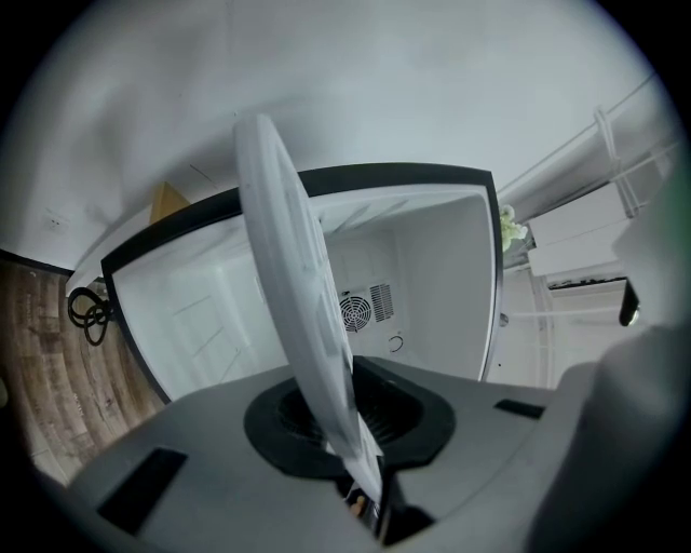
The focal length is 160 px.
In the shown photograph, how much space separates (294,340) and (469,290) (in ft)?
0.80

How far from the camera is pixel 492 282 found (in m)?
0.16

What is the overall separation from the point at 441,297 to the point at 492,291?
3.62 inches

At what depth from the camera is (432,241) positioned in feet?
0.77

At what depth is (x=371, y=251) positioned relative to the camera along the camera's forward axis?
10.15 inches

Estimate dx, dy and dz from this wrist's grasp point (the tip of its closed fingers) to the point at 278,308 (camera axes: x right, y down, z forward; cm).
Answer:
(-2.9, -4.3, -6.1)

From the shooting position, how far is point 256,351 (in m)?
0.23

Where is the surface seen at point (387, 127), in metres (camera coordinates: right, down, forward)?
(0.078, -0.272, 0.231)

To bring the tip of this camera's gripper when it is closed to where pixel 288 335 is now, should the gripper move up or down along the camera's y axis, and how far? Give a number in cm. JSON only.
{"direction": "up", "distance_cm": 3.4}

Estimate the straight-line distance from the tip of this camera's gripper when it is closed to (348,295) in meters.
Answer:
0.15

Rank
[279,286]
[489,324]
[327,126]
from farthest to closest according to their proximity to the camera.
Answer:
[327,126] > [489,324] > [279,286]

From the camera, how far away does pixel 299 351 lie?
0.05 metres

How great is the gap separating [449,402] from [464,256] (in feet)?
0.67

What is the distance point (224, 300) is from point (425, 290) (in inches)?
13.17

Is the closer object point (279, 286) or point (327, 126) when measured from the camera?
point (279, 286)

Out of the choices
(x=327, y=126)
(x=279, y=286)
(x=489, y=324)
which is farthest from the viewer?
(x=327, y=126)

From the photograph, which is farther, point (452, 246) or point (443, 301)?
point (443, 301)

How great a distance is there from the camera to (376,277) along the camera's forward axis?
268 millimetres

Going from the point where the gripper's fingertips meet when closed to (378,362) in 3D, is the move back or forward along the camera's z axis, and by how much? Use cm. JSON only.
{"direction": "back", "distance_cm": 2.2}

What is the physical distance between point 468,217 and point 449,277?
94 millimetres

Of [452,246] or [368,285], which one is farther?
[368,285]

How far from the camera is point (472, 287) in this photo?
0.19 metres

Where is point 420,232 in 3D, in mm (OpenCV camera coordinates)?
(125, -73, 248)

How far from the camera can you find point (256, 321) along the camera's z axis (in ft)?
0.76

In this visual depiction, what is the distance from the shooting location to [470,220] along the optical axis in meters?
0.17

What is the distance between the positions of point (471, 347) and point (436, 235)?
0.18m

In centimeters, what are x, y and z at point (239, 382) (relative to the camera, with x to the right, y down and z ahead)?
(-5.1, 5.2, 6.3)
